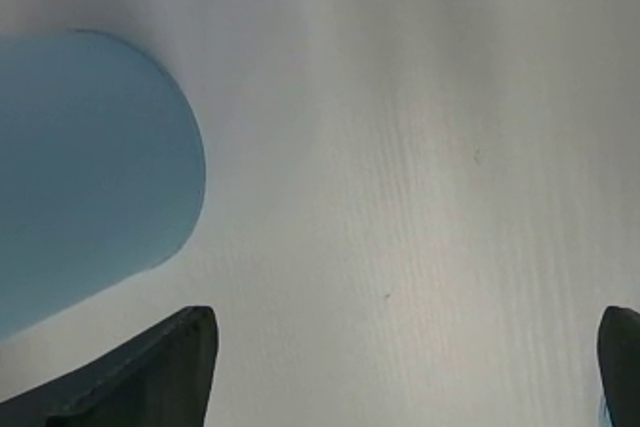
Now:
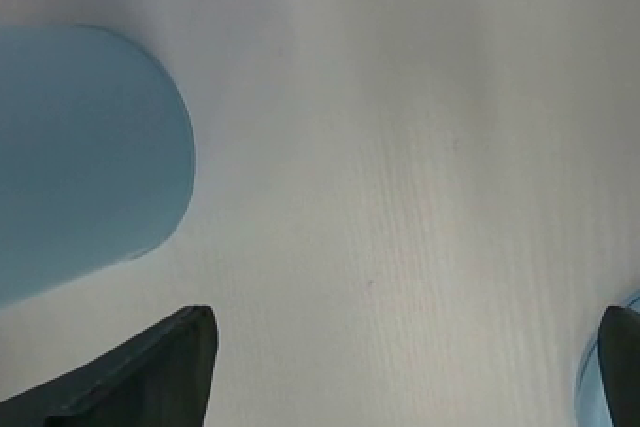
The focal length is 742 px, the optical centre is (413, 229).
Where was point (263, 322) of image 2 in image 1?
[277, 334]
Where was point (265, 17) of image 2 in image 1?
[274, 21]
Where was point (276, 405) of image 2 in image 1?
[292, 417]
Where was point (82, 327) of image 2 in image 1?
[90, 336]
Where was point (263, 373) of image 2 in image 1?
[277, 385]
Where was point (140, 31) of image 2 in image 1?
[142, 34]
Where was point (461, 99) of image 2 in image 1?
[483, 109]
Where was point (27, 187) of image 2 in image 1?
[30, 216]
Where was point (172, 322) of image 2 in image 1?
on the gripper
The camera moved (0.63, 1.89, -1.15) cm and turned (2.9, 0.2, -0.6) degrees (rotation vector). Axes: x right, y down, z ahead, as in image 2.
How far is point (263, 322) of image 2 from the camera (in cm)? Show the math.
In image 1: (277, 334)
Lens distortion: small
Without the rotation = (277, 334) rotated by (-2.9, -0.2, 0.6) degrees = (272, 371)
Disparity in y = 371 - 322 = 49 px
Pixels from centre = 371 - 229 = 142 px
Depth = (focal length · move down - pixels from centre · move ahead) / disparity = (742 · 1.89 - 142 · (-1.15)) / 49 = (1402.38 - (-163.3)) / 49 = 1565.68 / 49 = 32.0 cm
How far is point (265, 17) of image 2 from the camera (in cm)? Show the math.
In image 1: (274, 21)
Lens distortion: small
Without the rotation = (274, 21) rotated by (-2.9, -0.2, 0.6) degrees = (275, 59)
Disparity in y = 59 - 17 = 42 px
Pixels from centre = 59 - 229 = -170 px
Depth = (focal length · move down - pixels from centre · move ahead) / disparity = (742 · 1.89 - (-170) · (-1.15)) / 42 = (1402.38 - 195.5) / 42 = 1206.88 / 42 = 28.7 cm
